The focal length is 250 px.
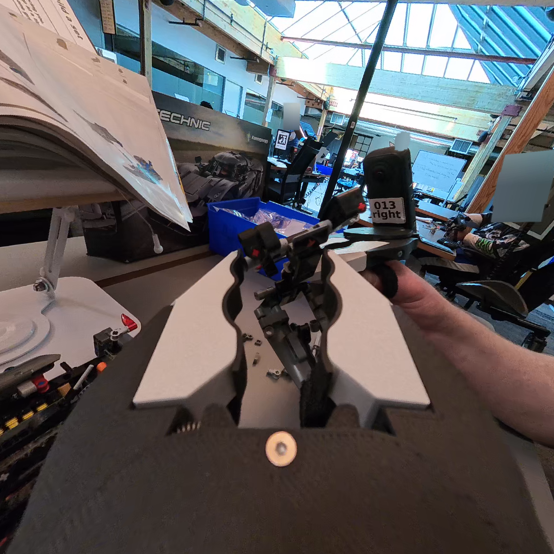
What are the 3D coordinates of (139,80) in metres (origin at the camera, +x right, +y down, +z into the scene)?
(-0.194, -0.279, 0.359)

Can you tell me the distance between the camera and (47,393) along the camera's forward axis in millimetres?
200

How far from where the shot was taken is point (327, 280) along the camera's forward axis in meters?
0.105

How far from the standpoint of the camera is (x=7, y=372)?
0.195 meters

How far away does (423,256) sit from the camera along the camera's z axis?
69.95 inches

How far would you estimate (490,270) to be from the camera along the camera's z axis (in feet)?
5.125

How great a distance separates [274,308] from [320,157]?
3.885m

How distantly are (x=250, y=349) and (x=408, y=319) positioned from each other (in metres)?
0.273

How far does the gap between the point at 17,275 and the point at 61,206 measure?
20.8 centimetres

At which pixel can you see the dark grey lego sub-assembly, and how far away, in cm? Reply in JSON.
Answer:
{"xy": [284, 301], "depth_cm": 20.9}

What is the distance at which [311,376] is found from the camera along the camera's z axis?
0.574ft

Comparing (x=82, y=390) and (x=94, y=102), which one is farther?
(x=94, y=102)

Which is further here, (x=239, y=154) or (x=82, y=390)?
(x=239, y=154)

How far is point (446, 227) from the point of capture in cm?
204.5

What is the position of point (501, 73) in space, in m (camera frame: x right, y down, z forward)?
(4.475, -4.019, 4.787)

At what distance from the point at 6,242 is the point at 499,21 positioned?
665.1 centimetres

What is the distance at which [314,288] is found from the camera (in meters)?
0.208

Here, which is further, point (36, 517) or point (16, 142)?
point (16, 142)
